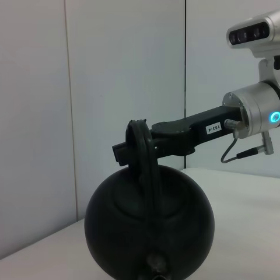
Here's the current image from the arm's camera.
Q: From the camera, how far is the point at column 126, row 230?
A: around 31.4 centimetres
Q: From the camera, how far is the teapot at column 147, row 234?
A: around 30.8 centimetres
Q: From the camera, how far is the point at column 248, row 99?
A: around 39.0 centimetres
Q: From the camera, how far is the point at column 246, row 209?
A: around 63.3 centimetres
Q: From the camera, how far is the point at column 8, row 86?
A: around 48.3 centimetres
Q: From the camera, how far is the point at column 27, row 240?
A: around 53.5 centimetres
